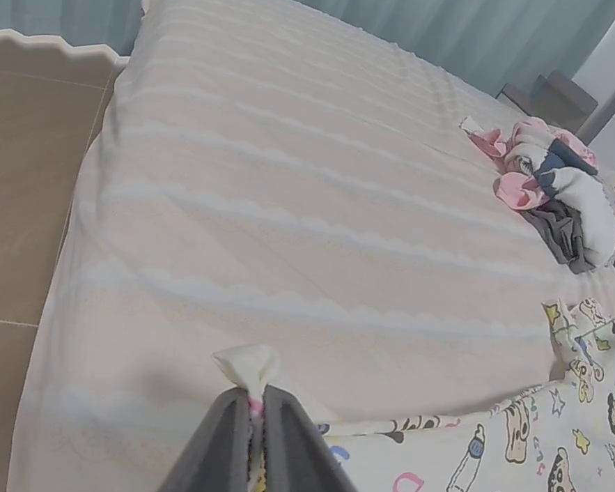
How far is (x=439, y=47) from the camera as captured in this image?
1395 millimetres

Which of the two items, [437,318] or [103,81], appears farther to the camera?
[103,81]

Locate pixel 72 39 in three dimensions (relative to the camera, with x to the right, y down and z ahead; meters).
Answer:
(-0.832, -0.733, 0.991)

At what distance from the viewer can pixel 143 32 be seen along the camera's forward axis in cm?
53.6

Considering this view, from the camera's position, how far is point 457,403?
234 millimetres

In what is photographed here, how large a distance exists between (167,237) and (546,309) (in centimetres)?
39.8

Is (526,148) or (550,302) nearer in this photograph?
(550,302)

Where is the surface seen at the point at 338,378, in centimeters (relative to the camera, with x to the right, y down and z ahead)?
(2.0, 7.9, 21.3)

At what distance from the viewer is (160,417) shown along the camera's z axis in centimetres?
15.6

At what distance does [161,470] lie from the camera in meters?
0.142

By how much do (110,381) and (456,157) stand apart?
0.562 metres

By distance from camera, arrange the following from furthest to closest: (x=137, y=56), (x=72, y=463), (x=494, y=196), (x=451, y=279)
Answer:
(x=494, y=196) → (x=137, y=56) → (x=451, y=279) → (x=72, y=463)

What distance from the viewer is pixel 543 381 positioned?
0.922 ft

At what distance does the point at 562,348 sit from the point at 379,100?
44.4 cm

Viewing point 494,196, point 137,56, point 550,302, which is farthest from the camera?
point 494,196

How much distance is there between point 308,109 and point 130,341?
351mm

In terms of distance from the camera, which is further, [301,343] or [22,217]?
[22,217]

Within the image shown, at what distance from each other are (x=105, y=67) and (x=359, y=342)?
1.274 metres

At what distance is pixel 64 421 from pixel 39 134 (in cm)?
87.8

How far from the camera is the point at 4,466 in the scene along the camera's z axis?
35.2 centimetres

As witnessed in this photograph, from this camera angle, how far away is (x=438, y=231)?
37.5cm

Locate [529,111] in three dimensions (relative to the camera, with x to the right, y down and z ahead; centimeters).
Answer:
(114.3, -64.2, 162.4)

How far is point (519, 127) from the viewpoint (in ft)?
2.128
